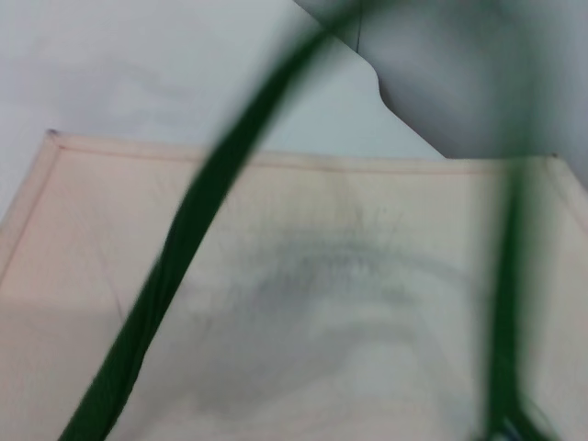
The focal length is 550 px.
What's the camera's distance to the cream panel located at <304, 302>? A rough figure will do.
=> Roughly 32 centimeters.
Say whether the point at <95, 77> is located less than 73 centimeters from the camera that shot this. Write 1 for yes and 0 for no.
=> 1
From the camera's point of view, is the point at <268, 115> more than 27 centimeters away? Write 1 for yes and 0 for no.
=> 1
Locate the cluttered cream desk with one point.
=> This image doesn't seem to have a cluttered cream desk in it.
